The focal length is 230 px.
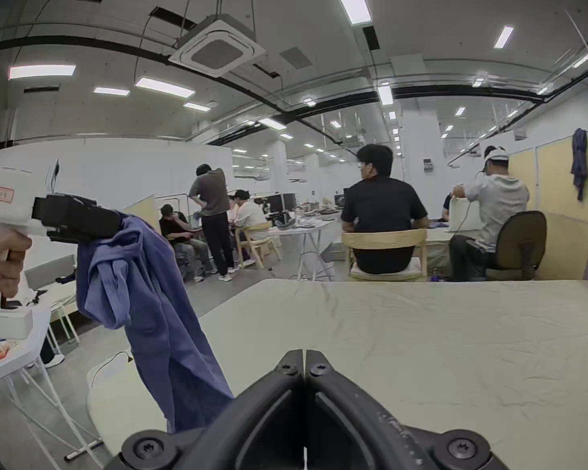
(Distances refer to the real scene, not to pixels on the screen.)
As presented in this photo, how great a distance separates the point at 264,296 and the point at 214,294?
1773 millimetres

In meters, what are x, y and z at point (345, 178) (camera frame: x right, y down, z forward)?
(1.903, -2.149, 8.274)

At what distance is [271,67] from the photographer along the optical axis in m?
5.748

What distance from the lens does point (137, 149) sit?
4.158 metres

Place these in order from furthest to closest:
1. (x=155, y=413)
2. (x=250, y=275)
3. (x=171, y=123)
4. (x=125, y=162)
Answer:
(x=171, y=123)
(x=125, y=162)
(x=250, y=275)
(x=155, y=413)

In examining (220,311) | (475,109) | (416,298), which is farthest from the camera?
(475,109)

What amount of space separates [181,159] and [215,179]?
336.0 centimetres

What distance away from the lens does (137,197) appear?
416.0cm

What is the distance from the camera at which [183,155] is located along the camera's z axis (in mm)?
5369

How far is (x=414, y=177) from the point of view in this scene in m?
5.674

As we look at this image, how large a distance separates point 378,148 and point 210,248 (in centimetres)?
253.9

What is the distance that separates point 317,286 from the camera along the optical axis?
114.9cm

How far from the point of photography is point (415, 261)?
1.394 meters

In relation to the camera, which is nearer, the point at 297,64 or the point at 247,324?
the point at 247,324

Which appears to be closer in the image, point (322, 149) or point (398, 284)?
point (398, 284)

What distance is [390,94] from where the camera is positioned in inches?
175.61

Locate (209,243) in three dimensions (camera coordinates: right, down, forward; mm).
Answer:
(-1177, 97, 3034)

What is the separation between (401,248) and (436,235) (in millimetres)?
1009

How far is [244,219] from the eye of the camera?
3387 mm

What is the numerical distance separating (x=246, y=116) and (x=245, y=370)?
8.243m

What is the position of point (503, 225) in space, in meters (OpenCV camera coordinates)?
(1.208, -0.091, 0.940)

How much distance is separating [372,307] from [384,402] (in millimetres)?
472

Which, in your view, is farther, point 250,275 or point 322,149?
point 322,149
